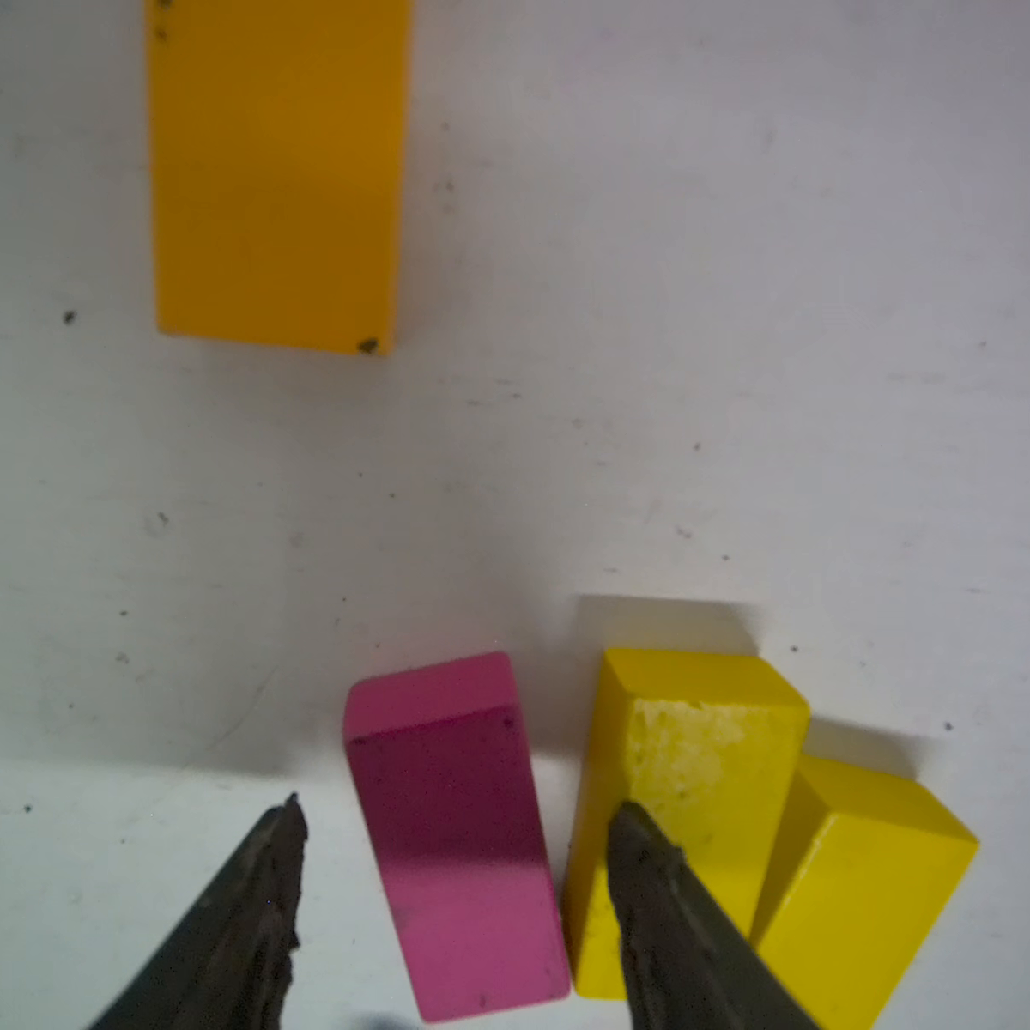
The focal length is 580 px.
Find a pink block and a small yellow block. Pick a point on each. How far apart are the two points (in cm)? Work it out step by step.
Pink block: at (433, 724), depth ≈ 9.1 cm
Small yellow block: at (874, 852), depth ≈ 10.0 cm
Offset across the image ≈ 8.0 cm
Depth offset = 10.0 − 9.1 = 0.9 cm
Straight-line distance = √(offset across the image² + depth offset²) = √(8.0² + 0.9²) = 8.1 cm
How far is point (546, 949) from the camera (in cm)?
10.6
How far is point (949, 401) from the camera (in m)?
0.091
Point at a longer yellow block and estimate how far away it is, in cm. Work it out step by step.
Location: (279, 80)
Edges: (152, 176), (400, 176)
Apparent size = 400 − 152 = 248 px
True size ≈ 2.9 cm
Distance = focal length × true size / apparent size = 580 × 2.9 / 248 = 6.8 cm
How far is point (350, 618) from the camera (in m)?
0.101
